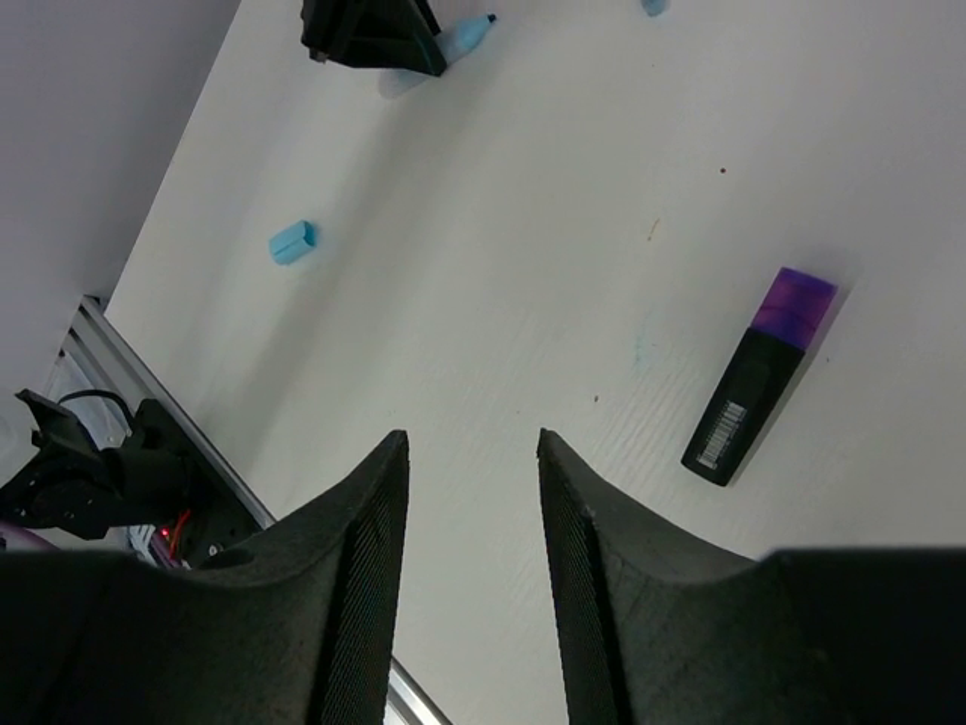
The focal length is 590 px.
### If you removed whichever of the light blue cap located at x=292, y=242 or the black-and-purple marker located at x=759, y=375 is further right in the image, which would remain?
the light blue cap

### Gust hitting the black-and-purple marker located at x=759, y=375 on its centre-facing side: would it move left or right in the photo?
right

